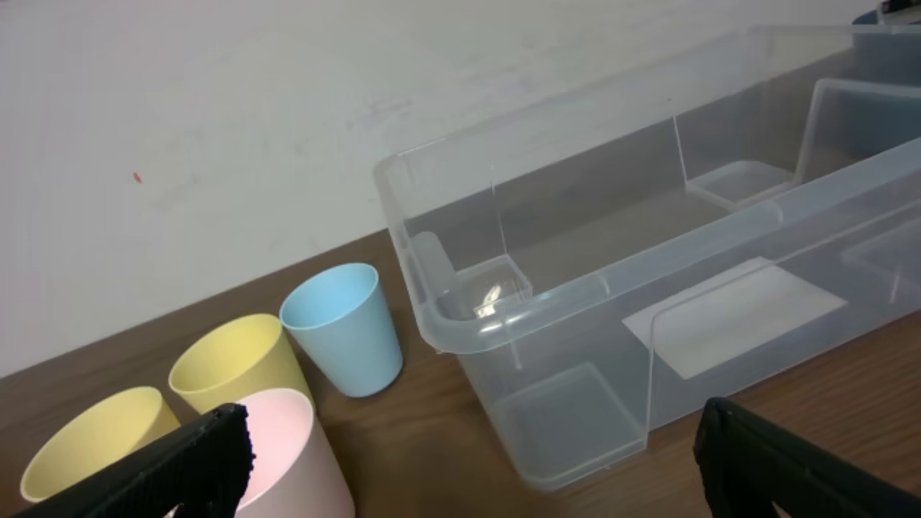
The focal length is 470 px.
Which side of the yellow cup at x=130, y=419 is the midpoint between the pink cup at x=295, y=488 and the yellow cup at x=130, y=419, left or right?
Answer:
right
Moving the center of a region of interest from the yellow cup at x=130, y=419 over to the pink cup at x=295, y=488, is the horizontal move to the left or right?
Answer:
right
